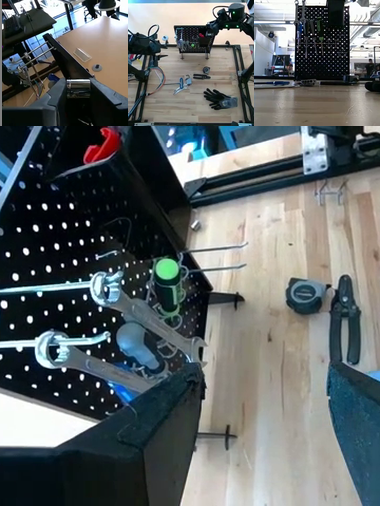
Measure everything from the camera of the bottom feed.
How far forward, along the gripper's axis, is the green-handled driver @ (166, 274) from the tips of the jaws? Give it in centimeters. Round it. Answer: 22 cm from the fingertips.
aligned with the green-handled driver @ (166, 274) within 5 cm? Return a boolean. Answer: False
